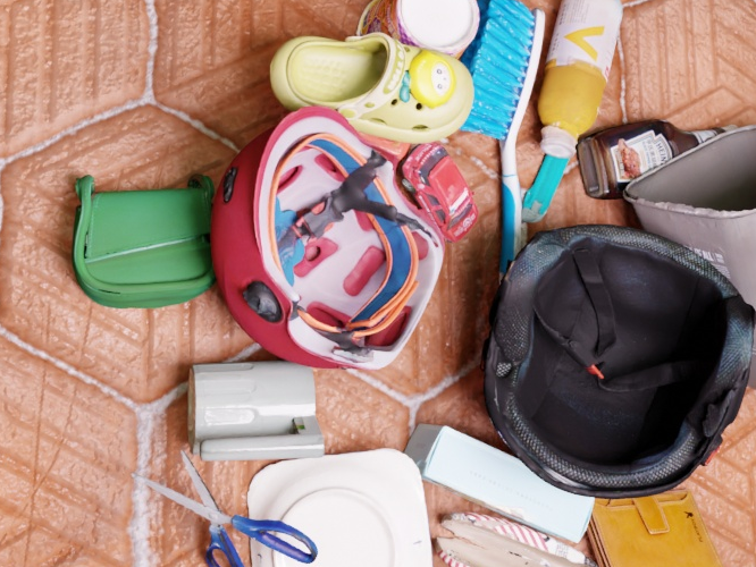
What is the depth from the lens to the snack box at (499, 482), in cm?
99.5
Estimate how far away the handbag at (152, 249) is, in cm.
93.2
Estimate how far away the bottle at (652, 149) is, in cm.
114.2
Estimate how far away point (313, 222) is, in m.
0.845
